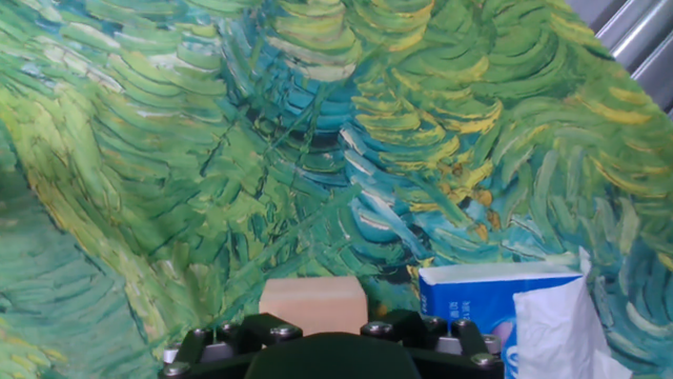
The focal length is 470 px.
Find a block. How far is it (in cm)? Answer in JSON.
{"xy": [319, 303], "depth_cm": 27.0}
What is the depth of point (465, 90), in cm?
33.1
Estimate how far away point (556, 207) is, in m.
0.34
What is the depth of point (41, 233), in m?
0.31
